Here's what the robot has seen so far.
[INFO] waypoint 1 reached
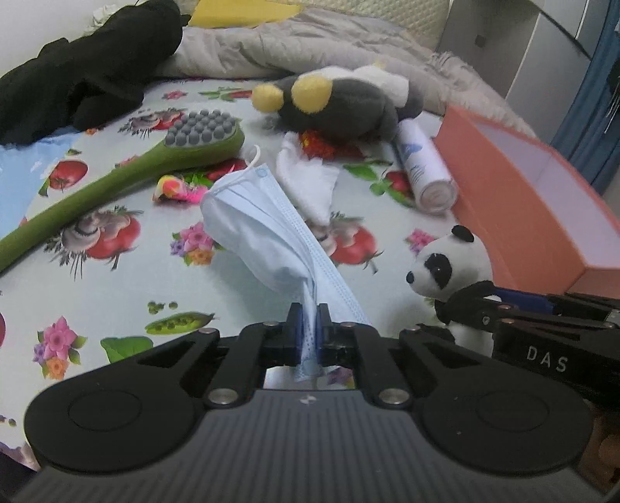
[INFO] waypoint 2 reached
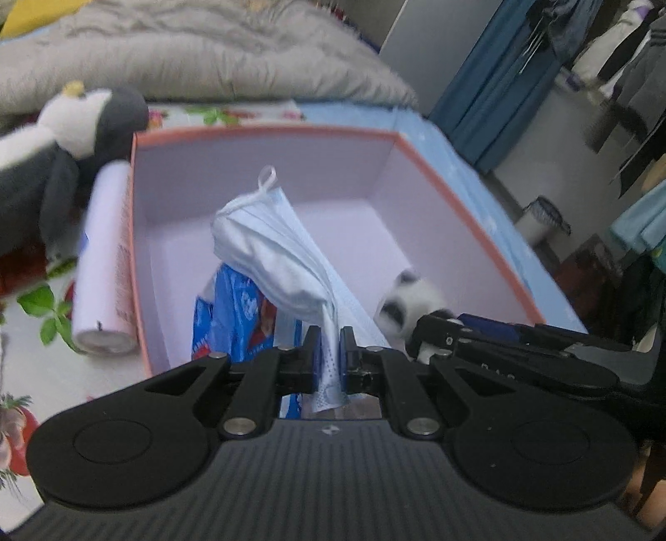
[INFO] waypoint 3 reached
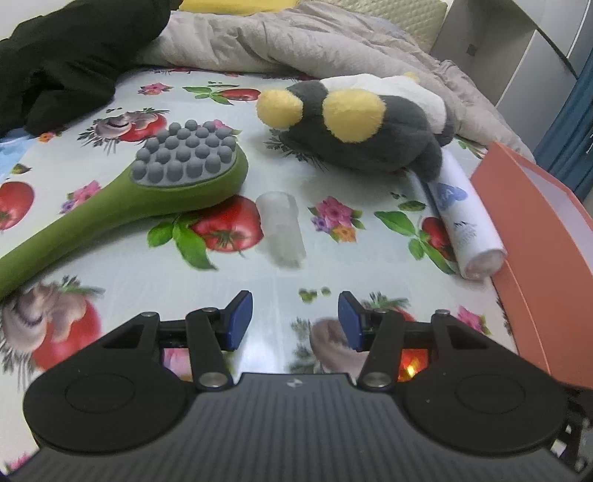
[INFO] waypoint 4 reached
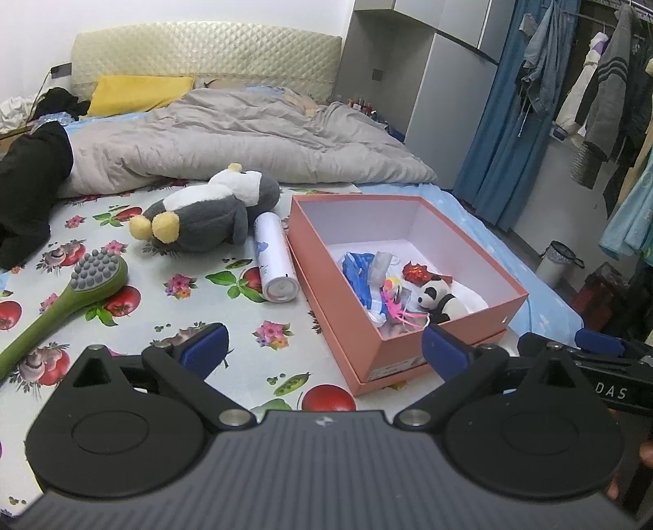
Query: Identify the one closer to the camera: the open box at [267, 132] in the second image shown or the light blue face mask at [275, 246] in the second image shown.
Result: light blue face mask
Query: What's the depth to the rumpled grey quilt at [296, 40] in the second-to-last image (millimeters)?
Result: 446
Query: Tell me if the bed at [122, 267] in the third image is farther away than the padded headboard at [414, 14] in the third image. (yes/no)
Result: no
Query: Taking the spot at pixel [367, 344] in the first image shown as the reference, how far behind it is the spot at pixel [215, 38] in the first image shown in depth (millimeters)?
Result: 493
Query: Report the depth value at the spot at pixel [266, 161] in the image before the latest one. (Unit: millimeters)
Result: 308
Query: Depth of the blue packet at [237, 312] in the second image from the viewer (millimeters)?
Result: 193
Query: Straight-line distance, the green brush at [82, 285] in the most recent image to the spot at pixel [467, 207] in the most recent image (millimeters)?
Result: 2661
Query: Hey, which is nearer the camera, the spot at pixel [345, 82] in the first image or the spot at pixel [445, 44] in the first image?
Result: spot at pixel [345, 82] in the first image
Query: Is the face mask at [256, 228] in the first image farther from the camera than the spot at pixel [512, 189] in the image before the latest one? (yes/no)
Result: no
